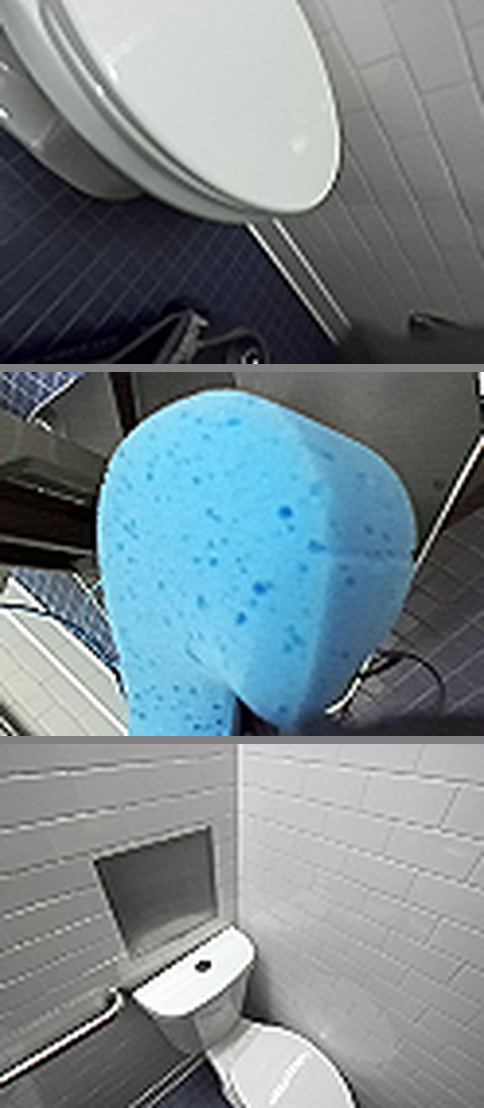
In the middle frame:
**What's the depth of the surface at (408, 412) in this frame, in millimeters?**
Depth: 349 millimeters.

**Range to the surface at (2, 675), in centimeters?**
I'd estimate 95.1 centimeters.

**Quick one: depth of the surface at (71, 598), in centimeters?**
Around 111.6 centimeters.

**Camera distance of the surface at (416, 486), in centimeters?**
Roughly 35.9 centimeters.

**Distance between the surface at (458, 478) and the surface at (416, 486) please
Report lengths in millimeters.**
Approximately 35 millimeters.

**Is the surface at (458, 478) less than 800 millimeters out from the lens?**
yes

